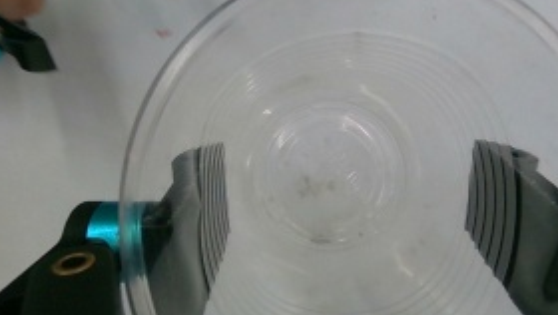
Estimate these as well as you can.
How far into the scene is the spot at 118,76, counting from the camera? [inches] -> 11.7 in or so.
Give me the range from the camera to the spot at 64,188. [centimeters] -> Looks like 25.9 cm.
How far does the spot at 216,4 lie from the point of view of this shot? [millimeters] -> 319 mm.
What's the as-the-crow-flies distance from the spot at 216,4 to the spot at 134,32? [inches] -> About 2.4 in apart.
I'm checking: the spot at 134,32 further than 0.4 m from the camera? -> no
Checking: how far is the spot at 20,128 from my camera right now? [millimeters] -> It's 286 mm away.
